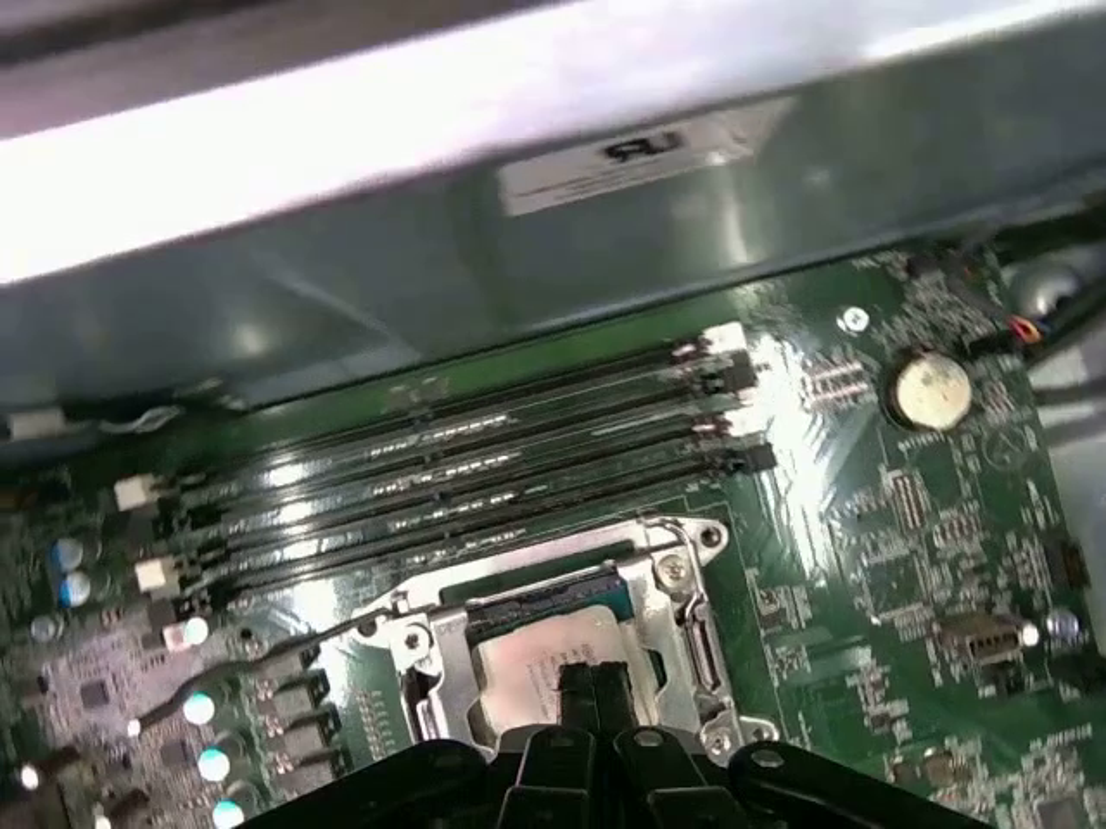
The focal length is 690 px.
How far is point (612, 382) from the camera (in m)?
0.180
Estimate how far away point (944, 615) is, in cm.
18.6
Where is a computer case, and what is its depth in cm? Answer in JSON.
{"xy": [434, 285], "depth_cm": 10.8}
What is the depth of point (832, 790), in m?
0.095
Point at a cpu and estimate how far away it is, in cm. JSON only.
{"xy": [515, 664], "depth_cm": 17.4}
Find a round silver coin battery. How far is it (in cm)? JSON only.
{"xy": [928, 391], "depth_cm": 18.0}
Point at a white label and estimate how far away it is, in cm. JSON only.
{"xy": [631, 156], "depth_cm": 7.2}
